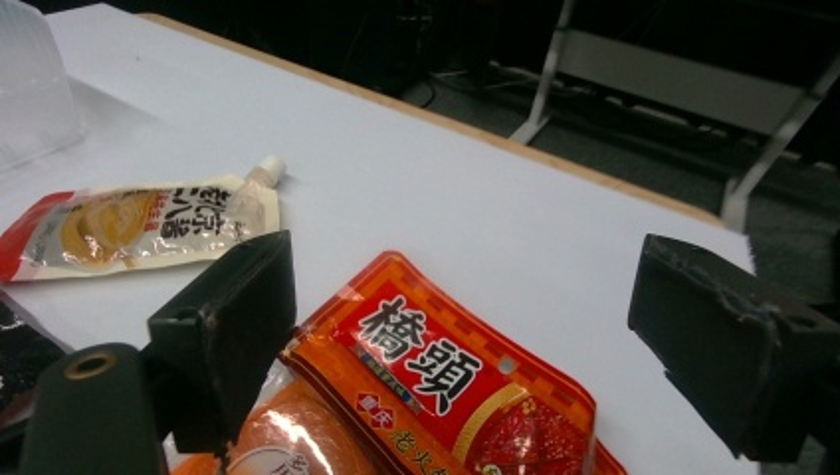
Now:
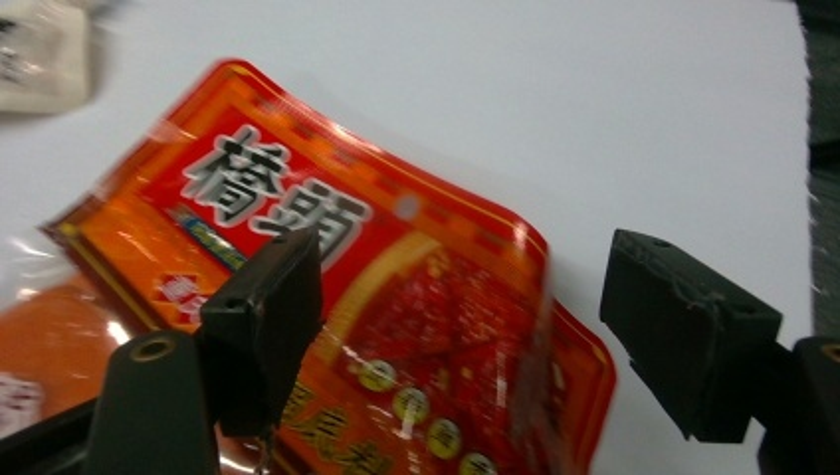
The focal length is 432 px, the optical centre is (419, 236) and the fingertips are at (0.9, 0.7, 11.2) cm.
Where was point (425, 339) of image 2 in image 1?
[522, 454]
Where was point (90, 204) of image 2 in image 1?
[301, 337]
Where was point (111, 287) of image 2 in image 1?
[333, 399]
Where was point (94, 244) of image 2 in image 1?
[313, 366]
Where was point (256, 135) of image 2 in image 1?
[405, 303]
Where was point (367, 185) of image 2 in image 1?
[479, 347]
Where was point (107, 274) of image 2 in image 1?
[328, 389]
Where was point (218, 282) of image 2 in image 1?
[390, 401]
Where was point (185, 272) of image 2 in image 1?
[370, 392]
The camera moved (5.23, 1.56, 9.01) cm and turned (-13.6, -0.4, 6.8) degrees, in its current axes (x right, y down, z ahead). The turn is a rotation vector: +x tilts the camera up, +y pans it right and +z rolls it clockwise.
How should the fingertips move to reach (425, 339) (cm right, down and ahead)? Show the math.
Match in image 1: (522, 454)
Lens distortion: small
Without the rotation = (522, 454) rotated by (13.6, 0.4, -6.8) degrees = (534, 325)
Shift in x = 534 - 425 = 109 px
Pixels from centre = 534 - 419 = 115 px
Depth = (focal length * move right - pixels from centre * move ahead) / shift = (432 * 5.23 - 115 * 9.01) / 109 = (2259.36 - 1036.15) / 109 = 1223.21 / 109 = 11.2 cm
Right of the camera = (x - centre x) * depth / focal length = (425 - 419) * 11.2 / 432 = 0.2 cm
Down from the camera = (y - centre y) * depth / focal length = (339 - 236) * 11.2 / 432 = 2.7 cm
Offset = (right, down, depth) - fingertips = (0.2, 2.7, 11.2) - (0.9, 0.7, 11.2) = (-0.7, 2.0, 0.0) cm
Between the fingers? no
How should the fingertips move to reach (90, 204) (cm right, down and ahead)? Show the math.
Match in image 1: (301, 337)
Lens distortion: small
Without the rotation = (301, 337) rotated by (13.6, 0.4, -6.8) degrees = (314, 245)
Shift in x = 314 - 90 = 224 px
Pixels from centre = 314 - 419 = -105 px
Depth = (focal length * move right - pixels from centre * move ahead) / shift = (432 * 5.23 - (-105) * 9.01) / 224 = (2259.36 - (-946.05)) / 224 = 3205.41 / 224 = 14.3 cm
Right of the camera = (x - centre x) * depth / focal length = (90 - 419) * 14.3 / 432 = -10.9 cm
Down from the camera = (y - centre y) * depth / focal length = (204 - 236) * 14.3 / 432 = -1.1 cm
Offset = (right, down, depth) - fingertips = (-10.9, -1.1, 14.3) - (0.9, 0.7, 11.2) = (-11.8, -1.8, 3.1) cm
Between the fingers? no
